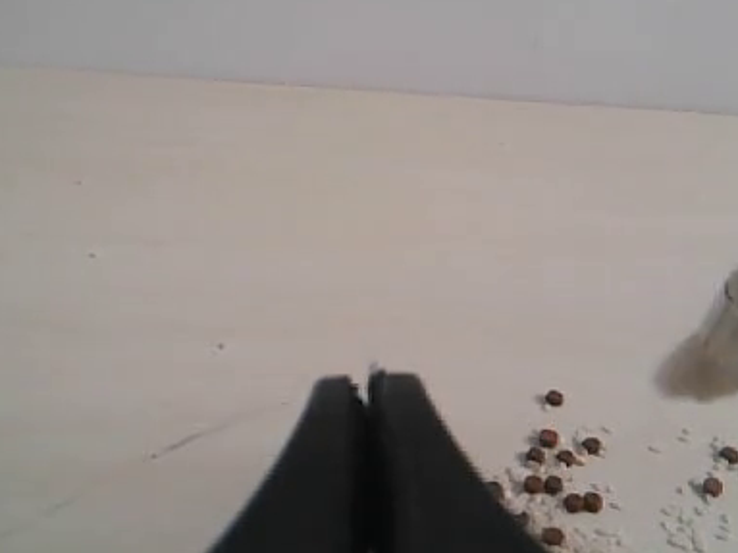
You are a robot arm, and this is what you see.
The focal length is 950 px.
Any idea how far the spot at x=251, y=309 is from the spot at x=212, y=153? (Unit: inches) roughly 6.2 inches
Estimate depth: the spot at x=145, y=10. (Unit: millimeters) The camera is 637 millimeters from the spot at x=145, y=10.
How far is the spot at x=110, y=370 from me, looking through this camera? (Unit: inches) 16.3 inches or so.
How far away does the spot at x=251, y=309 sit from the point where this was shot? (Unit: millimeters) 462 millimeters.
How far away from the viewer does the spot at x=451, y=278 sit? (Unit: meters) Depth: 0.505 meters.
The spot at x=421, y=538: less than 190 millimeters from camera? Yes.
